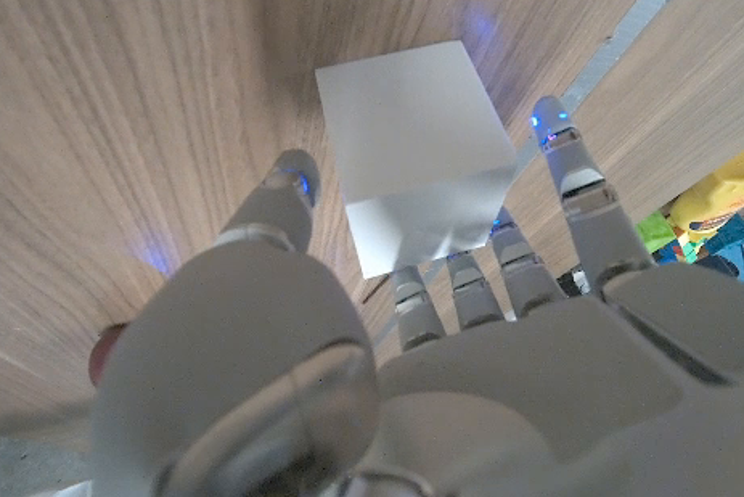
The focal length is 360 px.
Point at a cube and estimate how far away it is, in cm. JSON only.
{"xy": [416, 151], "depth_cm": 13.4}
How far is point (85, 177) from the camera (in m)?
0.166
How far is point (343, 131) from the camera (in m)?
0.138
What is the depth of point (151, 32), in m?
0.124
